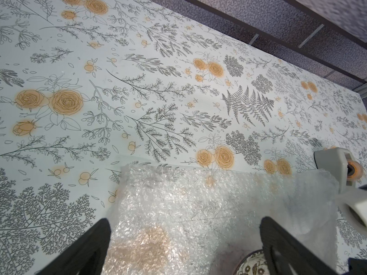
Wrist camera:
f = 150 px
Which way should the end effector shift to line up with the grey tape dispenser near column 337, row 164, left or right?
right
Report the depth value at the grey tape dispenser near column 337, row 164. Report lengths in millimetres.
roughly 328 mm
